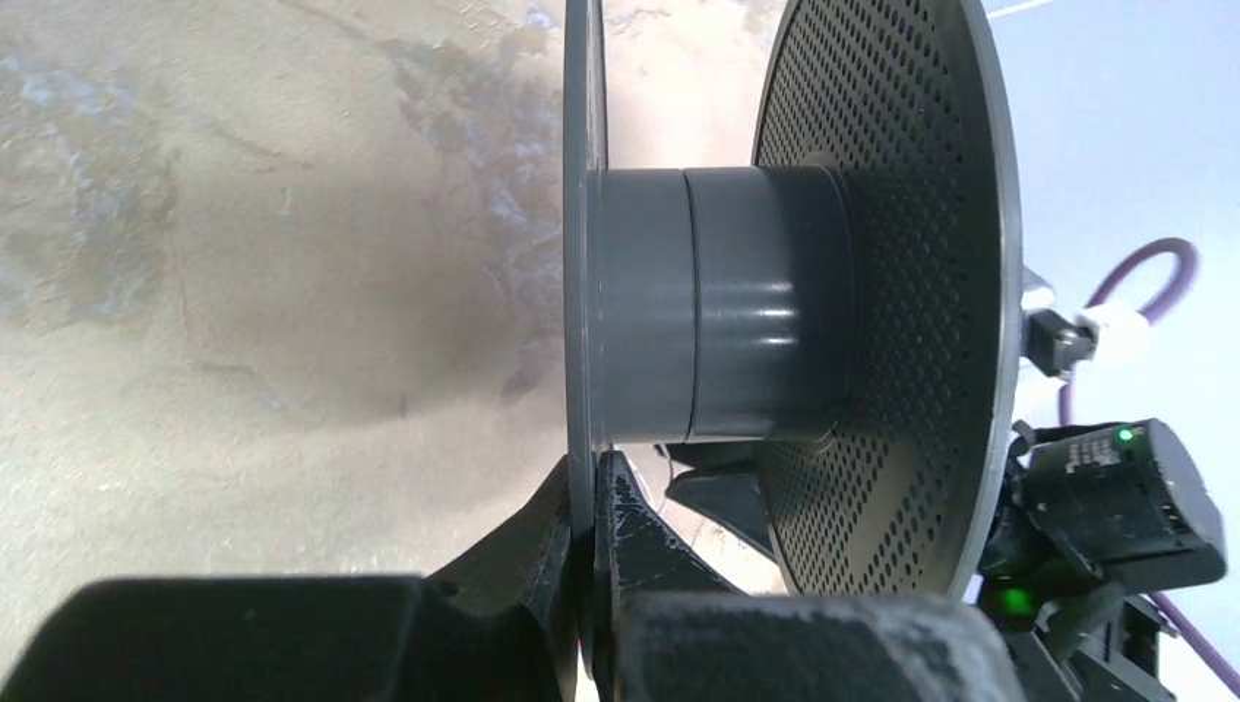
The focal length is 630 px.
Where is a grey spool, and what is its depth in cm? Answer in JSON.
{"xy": [794, 284], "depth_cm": 14.3}
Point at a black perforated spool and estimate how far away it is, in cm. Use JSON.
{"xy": [885, 103], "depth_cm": 12.9}
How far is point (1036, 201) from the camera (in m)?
0.679
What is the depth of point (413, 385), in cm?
27.4
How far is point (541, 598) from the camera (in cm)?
6.6
